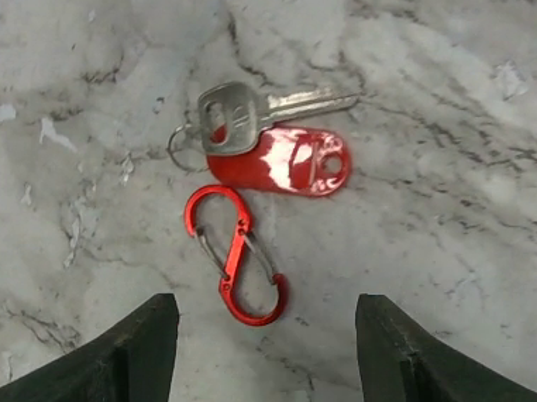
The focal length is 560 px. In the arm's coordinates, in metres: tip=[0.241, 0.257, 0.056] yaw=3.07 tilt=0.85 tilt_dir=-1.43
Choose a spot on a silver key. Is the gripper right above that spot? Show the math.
Silver key: at (230, 106)
Spot straight below the gripper: (297, 283)
Error right in the image ≈ -0.021 m
Error up in the image ≈ 0.060 m
Image right, in the arm's axes = (cos(yaw), sin(yaw)) = (cos(3.07), sin(3.07)) = (-0.997, 0.072)
Image up, in the arm's axes = (-sin(yaw), cos(yaw)) = (-0.072, -0.997)
Move = error right × image right + error up × image up = -0.021 × (-0.997, 0.072) + 0.060 × (-0.072, -0.997) = (0.017, -0.061) m
Target = tip + move = (0.241, 0.257) + (0.017, -0.061) = (0.258, 0.196) m
Length of the move = √(0.017² + (-0.061)²) = 0.063 m
Lined up (within 0.02 m)? 0.063 ≥ 0.02, so no
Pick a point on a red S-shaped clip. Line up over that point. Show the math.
Red S-shaped clip: at (243, 239)
Spot straight below the gripper: (297, 283)
Error right in the image ≈ -0.018 m
Error up in the image ≈ 0.015 m
Image right, in the arm's axes = (cos(yaw), sin(yaw)) = (cos(3.07), sin(3.07)) = (-0.997, 0.072)
Image up, in the arm's axes = (-sin(yaw), cos(yaw)) = (-0.072, -0.997)
Move = error right × image right + error up × image up = -0.018 × (-0.997, 0.072) + 0.015 × (-0.072, -0.997) = (0.017, -0.016) m
Target = tip + move = (0.241, 0.257) + (0.017, -0.016) = (0.258, 0.241) m
Length of the move = √(0.017² + (-0.016)²) = 0.023 m
Lined up before moving (within 0.02 m)? 0.023 ≥ 0.02, so no
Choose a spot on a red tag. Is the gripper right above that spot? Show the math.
Red tag: at (296, 161)
Spot straight below the gripper: (297, 283)
Error right in the image ≈ 0.001 m
Error up in the image ≈ 0.041 m
Image right, in the arm's axes = (cos(yaw), sin(yaw)) = (cos(3.07), sin(3.07)) = (-0.997, 0.072)
Image up, in the arm's axes = (-sin(yaw), cos(yaw)) = (-0.072, -0.997)
Move = error right × image right + error up × image up = 0.001 × (-0.997, 0.072) + 0.041 × (-0.072, -0.997) = (-0.004, -0.041) m
Target = tip + move = (0.241, 0.257) + (-0.004, -0.041) = (0.237, 0.216) m
Length of the move = √((-0.004)² + (-0.041)²) = 0.041 m
Lined up (within 0.02 m)? 0.041 ≥ 0.02, so no
